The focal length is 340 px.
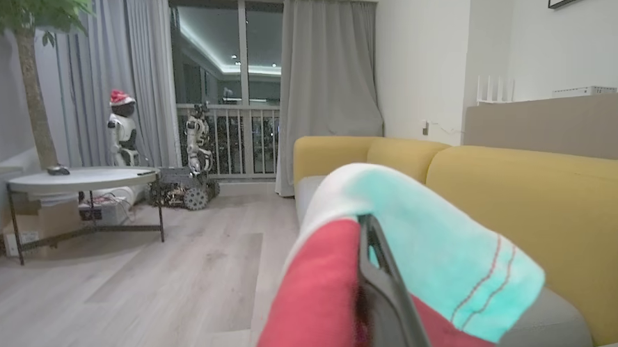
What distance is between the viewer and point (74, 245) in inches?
93.47

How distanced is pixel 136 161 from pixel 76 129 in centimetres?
59.4

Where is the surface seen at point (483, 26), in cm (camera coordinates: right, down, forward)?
(100.7, -85.5, 190.1)

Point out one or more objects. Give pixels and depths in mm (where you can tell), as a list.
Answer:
- round table (80,179): 2132 mm
- red clothing (317,316)

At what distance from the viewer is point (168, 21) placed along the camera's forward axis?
3.560 metres

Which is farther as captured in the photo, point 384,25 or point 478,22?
point 384,25

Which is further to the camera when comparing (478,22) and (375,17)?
(375,17)

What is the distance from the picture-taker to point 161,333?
1.363m

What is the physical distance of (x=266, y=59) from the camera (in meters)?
3.956

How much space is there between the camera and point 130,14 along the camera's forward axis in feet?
11.370

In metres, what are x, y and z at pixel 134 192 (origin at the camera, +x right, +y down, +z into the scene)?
(-1.547, 0.172, 3.311)

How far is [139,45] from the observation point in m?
3.516

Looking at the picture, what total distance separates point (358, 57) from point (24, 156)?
2.905 metres

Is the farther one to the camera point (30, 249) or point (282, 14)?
point (282, 14)

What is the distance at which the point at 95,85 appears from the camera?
3366 millimetres

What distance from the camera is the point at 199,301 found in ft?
5.213

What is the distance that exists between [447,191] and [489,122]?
0.474m

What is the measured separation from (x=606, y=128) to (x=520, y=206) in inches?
15.08
